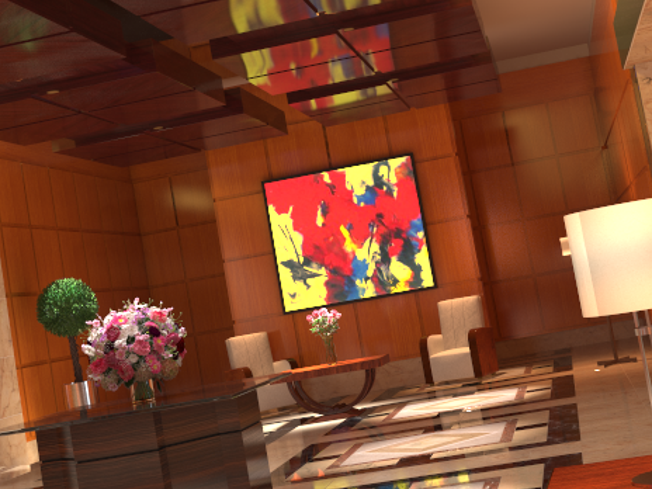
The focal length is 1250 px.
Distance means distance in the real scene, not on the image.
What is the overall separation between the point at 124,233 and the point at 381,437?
8518 mm

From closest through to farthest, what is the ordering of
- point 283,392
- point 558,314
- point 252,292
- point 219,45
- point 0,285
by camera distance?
point 219,45 → point 0,285 → point 283,392 → point 252,292 → point 558,314

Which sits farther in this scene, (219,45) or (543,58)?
(543,58)

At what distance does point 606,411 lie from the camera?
955cm

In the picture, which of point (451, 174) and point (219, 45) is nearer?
point (219, 45)

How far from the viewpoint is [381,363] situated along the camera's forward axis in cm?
1277

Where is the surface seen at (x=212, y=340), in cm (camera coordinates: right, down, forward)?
(-166, 141, 1845)

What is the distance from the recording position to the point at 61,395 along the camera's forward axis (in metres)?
14.9

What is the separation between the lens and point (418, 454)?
29.4ft

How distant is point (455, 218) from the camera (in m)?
15.7

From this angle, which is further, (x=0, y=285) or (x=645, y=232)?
(x=0, y=285)

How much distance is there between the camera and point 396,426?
1109cm

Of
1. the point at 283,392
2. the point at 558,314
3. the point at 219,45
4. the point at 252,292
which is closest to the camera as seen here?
the point at 219,45

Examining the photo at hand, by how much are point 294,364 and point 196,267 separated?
12.3 feet

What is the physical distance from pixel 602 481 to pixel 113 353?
4771mm

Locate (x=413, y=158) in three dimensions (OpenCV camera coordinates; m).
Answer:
(1.11, -1.09, 15.70)

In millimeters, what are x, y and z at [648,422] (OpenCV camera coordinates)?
(2185, 1200, 8518)

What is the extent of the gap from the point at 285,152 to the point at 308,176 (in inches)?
17.7

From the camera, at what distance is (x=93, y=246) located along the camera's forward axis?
16697mm

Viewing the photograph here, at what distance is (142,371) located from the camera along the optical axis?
7.83 metres

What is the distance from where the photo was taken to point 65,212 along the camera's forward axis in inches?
627

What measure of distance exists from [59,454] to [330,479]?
1.81 metres

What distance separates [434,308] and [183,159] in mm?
5025
